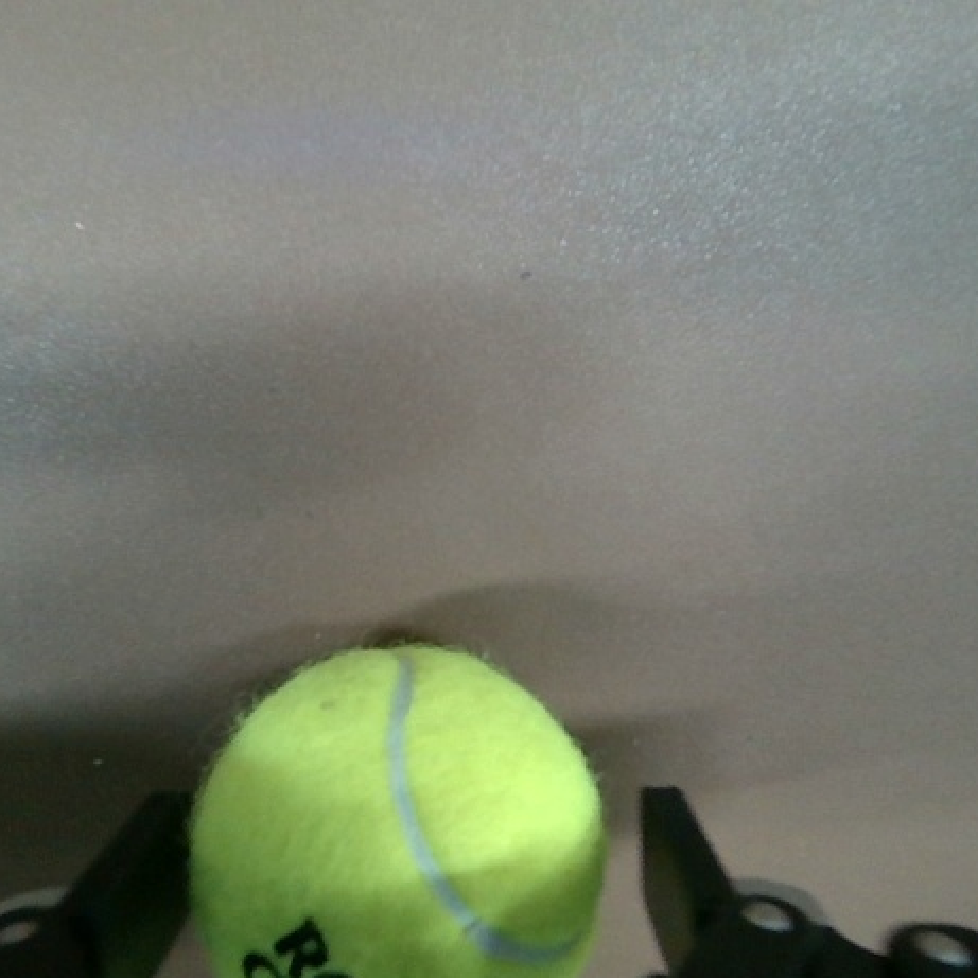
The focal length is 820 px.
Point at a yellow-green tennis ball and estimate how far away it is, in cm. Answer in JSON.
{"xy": [397, 832], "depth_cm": 11.1}
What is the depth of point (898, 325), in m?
0.148
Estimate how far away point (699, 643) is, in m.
0.164
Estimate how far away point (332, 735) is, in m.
0.119
